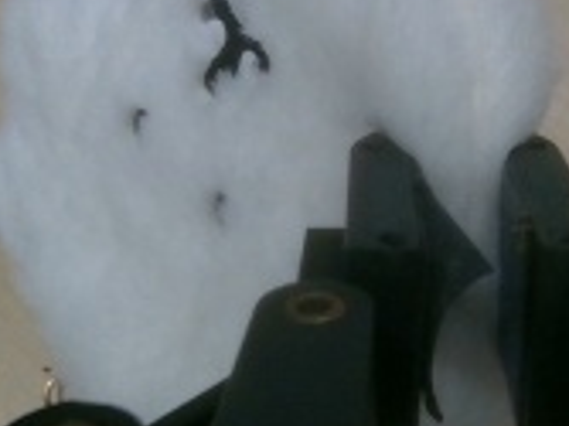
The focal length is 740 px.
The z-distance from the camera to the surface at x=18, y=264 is 0.165 m.
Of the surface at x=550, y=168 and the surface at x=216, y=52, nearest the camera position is the surface at x=550, y=168.
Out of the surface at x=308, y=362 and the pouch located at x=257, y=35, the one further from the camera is the pouch located at x=257, y=35.
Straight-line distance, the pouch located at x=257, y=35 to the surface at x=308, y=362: 0.061 m.
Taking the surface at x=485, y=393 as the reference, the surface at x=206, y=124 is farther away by 0.031 m.
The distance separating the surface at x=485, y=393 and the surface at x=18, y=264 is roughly 0.109 m.
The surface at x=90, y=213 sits 0.149 m from the camera.
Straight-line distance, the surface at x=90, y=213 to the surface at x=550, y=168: 0.094 m.
